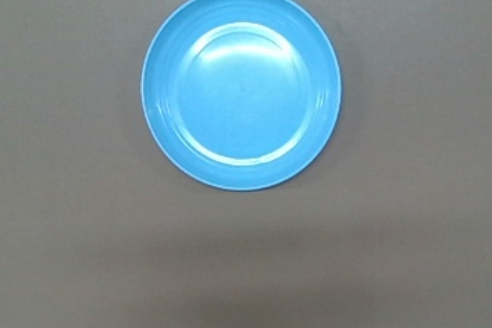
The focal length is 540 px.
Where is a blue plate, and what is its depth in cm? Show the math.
Position in the image: (239, 68)
Edges: (142, 88), (339, 88)
Size in pixels = 339 - 142 = 197 px
True size ≈ 19.6 cm
Distance from the camera = focal length × true size / size in pixels = 540 × 19.6 / 197 = 53.7 cm
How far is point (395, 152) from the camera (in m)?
0.566
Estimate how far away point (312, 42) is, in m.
0.530
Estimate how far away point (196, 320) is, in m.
0.611
